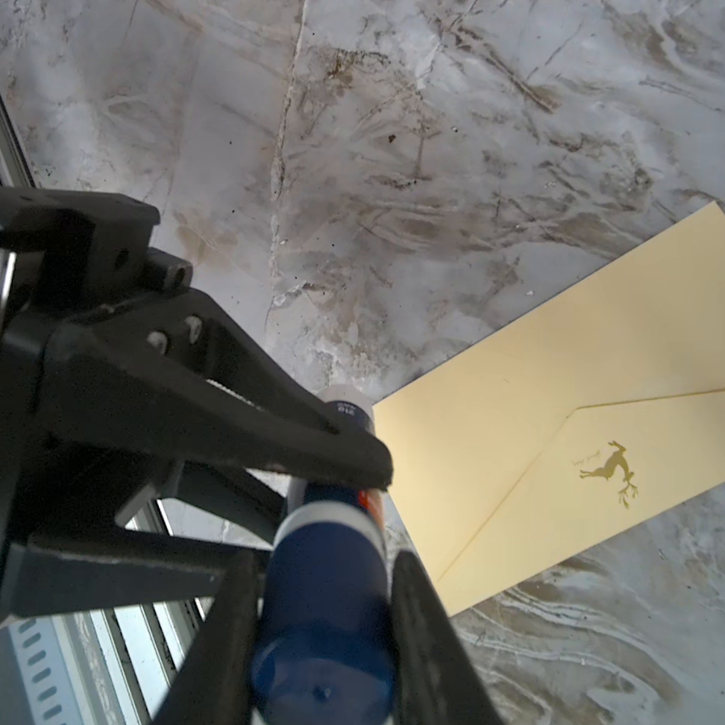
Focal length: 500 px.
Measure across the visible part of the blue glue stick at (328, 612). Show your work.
True span: about 2.0 cm
Opposite edges: (262, 612), (388, 612)
Apparent span = 388 - 262 = 126 px
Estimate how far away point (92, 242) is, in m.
0.117
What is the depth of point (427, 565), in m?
0.275
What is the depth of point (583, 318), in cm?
26.9
